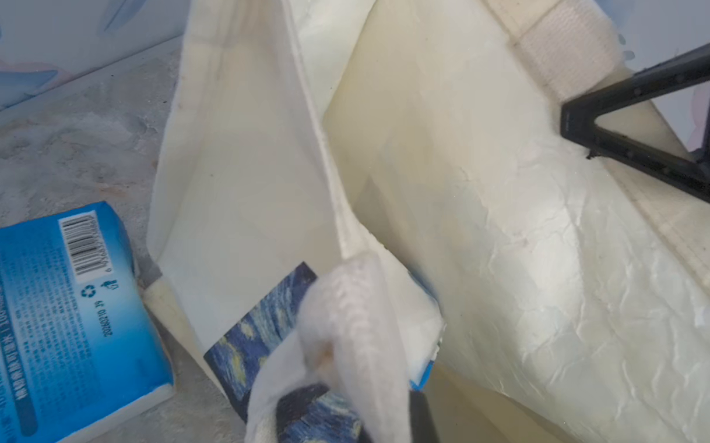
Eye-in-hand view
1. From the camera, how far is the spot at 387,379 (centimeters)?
7.5cm
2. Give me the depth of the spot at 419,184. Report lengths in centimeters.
22.5cm
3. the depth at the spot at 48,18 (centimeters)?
35.6cm
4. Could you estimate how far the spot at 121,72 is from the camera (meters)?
0.407m
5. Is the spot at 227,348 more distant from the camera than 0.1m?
yep
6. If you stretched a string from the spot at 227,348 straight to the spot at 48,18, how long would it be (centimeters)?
32.7cm
